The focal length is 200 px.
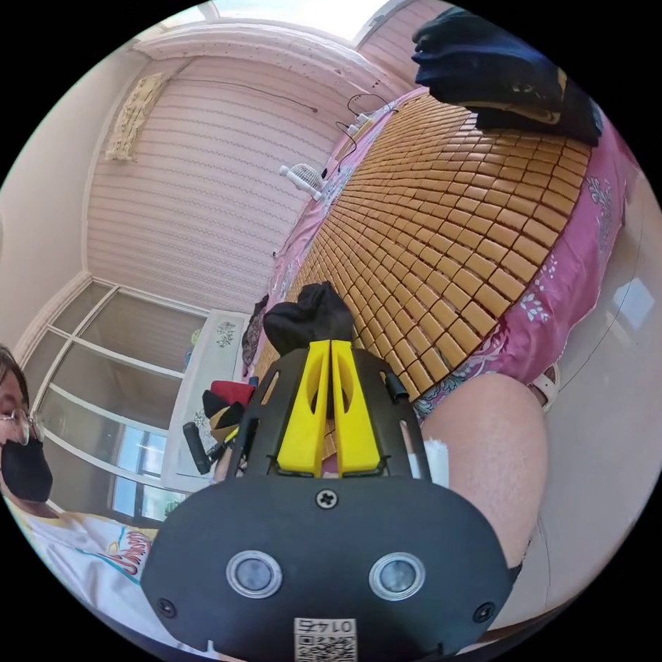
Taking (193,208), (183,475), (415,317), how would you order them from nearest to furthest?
(415,317)
(183,475)
(193,208)

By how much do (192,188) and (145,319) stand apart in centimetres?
203.6

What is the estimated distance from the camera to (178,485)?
1.036 m

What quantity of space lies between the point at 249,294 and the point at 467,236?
289.2cm

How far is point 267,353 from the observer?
1.307 metres

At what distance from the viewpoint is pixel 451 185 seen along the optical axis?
307 mm

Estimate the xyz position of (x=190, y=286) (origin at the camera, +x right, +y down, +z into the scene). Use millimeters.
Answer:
(-2022, -674, 2437)

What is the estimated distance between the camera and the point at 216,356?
2116mm

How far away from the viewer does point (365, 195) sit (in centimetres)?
66.2

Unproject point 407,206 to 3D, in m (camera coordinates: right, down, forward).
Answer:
(0.191, -0.312, 0.427)

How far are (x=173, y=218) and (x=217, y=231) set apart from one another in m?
0.646

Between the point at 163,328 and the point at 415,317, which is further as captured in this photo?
the point at 163,328

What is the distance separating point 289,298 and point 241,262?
1.704 metres

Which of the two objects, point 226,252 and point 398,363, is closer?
point 398,363

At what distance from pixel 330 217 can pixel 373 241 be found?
585 millimetres

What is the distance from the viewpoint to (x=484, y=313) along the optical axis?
0.225 meters

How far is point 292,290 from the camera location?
3.984 ft

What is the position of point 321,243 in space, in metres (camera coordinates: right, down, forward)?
(-0.049, -0.448, 0.971)

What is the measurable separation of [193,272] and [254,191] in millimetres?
1369

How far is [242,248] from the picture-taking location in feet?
7.706

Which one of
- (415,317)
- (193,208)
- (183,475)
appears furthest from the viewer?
(193,208)

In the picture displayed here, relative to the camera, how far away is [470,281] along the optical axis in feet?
0.830

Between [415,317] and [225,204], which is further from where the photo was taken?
[225,204]
